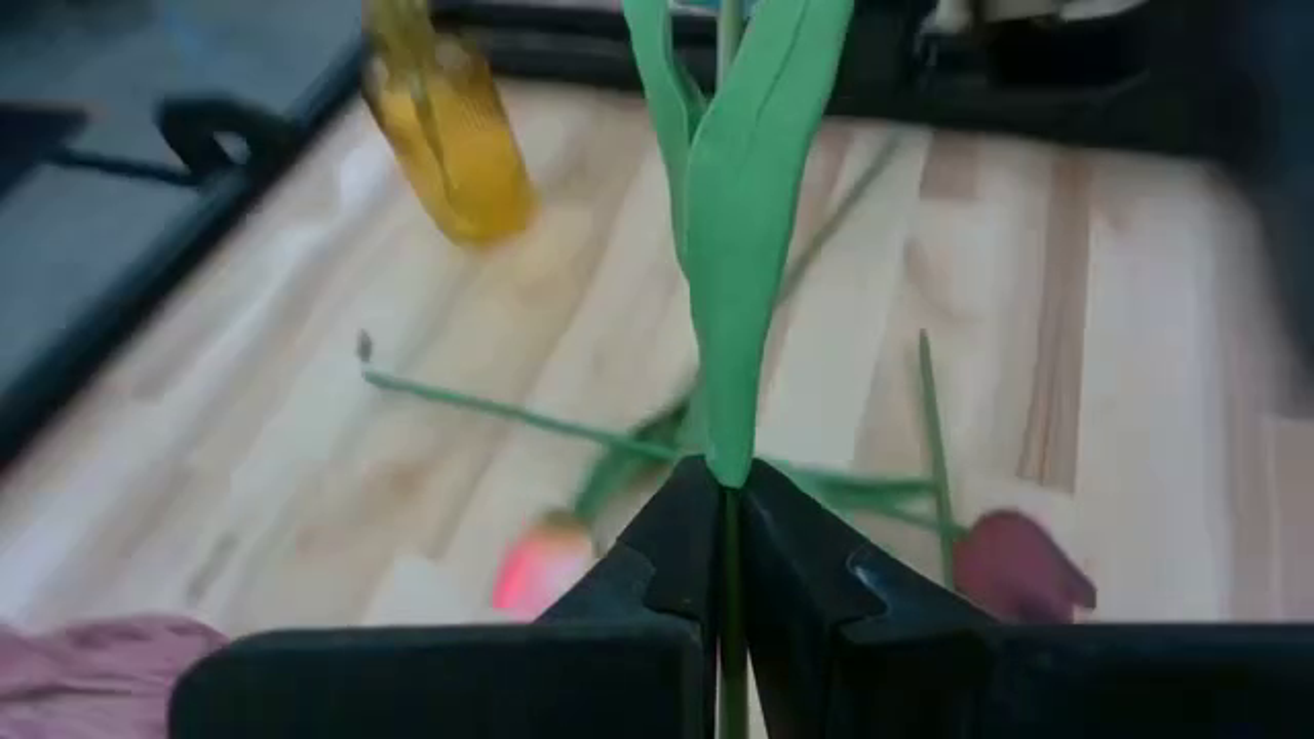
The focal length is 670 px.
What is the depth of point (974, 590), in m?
0.236
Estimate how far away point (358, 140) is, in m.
0.464
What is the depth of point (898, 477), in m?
0.280
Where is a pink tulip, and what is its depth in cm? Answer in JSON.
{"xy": [549, 561], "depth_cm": 24.9}
